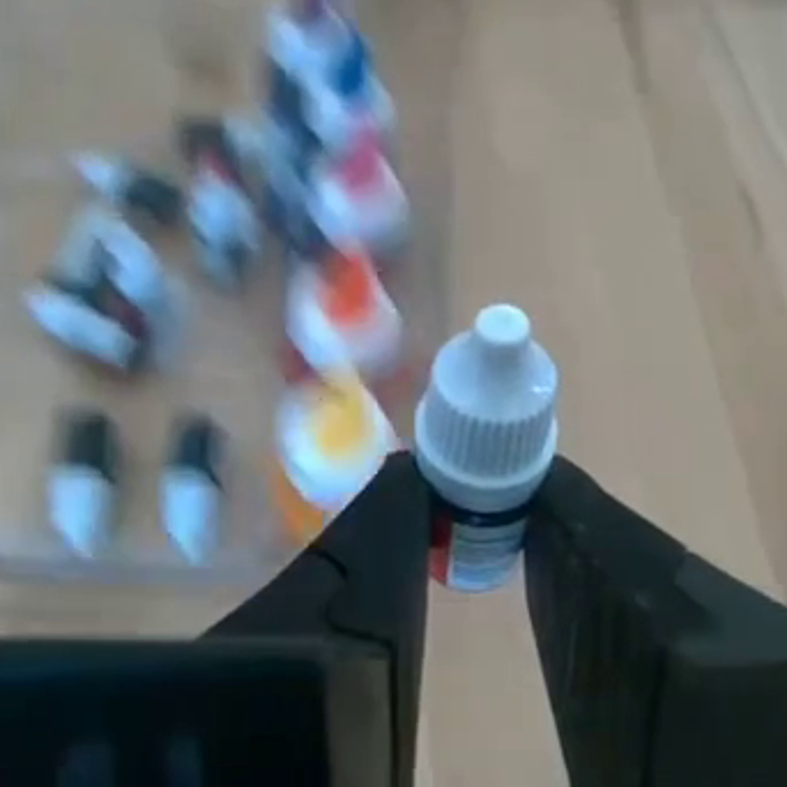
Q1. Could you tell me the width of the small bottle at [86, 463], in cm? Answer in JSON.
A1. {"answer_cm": 2}

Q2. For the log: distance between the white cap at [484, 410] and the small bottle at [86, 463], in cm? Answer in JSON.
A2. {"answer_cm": 21}

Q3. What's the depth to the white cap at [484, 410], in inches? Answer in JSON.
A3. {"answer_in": 3}

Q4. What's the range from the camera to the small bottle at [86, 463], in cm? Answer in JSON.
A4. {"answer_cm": 26}

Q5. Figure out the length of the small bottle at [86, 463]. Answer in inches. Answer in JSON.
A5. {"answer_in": 2}

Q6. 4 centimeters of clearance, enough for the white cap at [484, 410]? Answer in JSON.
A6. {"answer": true}

